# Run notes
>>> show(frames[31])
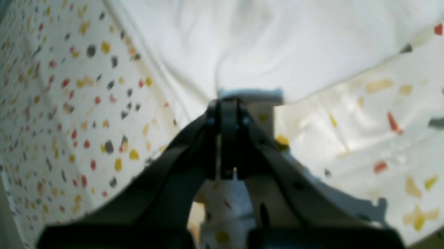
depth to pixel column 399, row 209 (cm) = 10
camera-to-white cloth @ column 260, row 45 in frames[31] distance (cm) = 13
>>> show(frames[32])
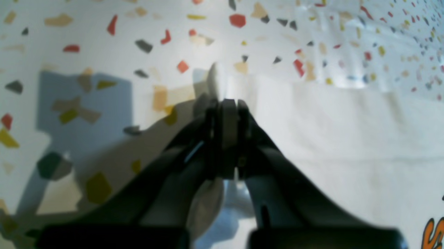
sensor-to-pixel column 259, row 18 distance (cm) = 17
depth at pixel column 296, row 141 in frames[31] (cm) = 12
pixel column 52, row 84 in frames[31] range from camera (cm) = 23
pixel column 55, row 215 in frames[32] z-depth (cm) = 10
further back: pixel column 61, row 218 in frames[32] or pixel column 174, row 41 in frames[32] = pixel column 174, row 41 in frames[32]
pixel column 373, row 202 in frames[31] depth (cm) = 10
